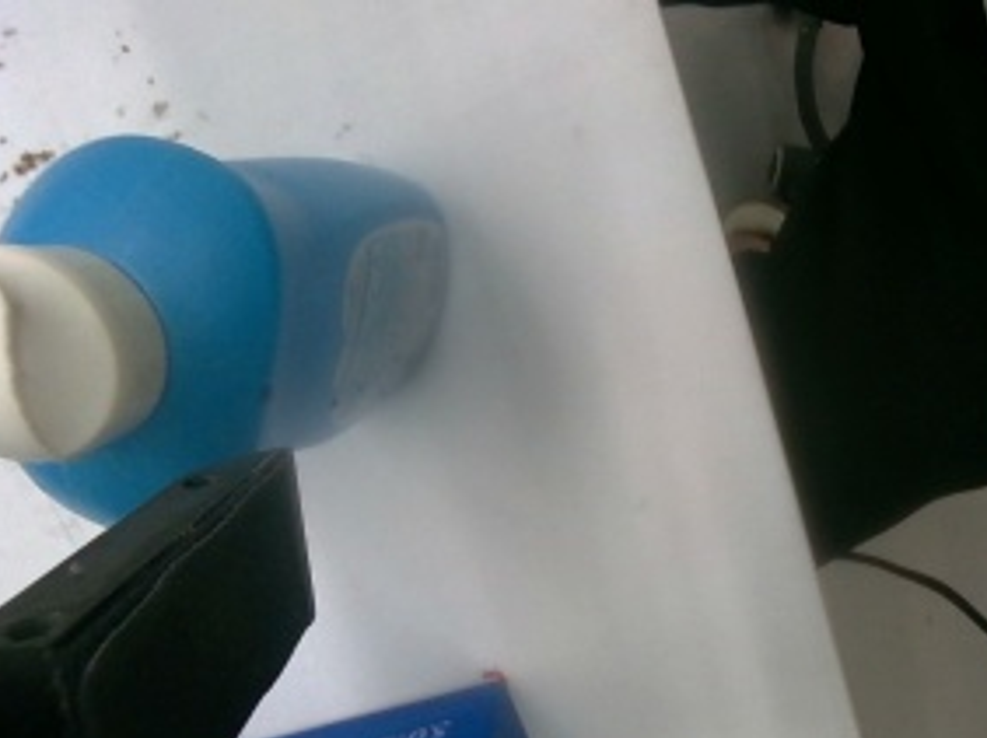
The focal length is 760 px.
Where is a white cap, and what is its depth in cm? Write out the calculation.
Pixel: (29, 327)
Opposite edges: (31, 250), (31, 459)
Size in pixels = 459 - 250 = 209 px
True size: about 3.1 cm
Depth = focal length * true size / size in pixels = 760 * 3.1 / 209 = 11.3 cm
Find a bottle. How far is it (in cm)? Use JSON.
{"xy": [194, 306], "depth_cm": 12.8}
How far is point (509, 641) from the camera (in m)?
0.331
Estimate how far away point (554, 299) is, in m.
0.294
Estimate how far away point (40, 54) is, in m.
0.274
